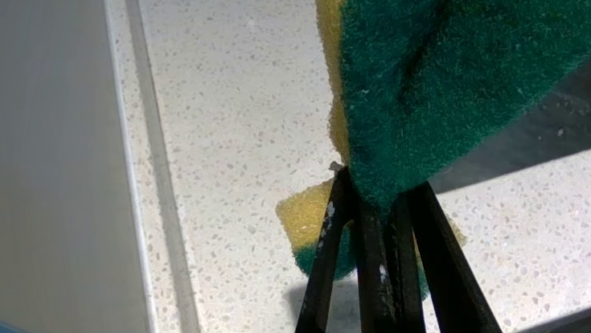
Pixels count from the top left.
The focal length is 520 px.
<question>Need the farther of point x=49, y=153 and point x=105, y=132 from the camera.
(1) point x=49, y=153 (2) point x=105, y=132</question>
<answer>(2)</answer>
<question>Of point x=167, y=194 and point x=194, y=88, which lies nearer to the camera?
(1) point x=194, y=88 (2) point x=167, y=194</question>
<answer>(2)</answer>
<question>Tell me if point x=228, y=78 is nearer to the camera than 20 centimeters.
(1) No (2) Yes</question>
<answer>(1)</answer>
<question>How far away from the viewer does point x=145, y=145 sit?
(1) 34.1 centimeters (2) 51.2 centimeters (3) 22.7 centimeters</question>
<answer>(1)</answer>
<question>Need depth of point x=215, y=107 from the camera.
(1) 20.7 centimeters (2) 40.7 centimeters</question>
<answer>(2)</answer>
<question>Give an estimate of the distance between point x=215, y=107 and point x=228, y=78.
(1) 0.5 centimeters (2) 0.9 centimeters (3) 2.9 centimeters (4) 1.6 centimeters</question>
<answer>(3)</answer>
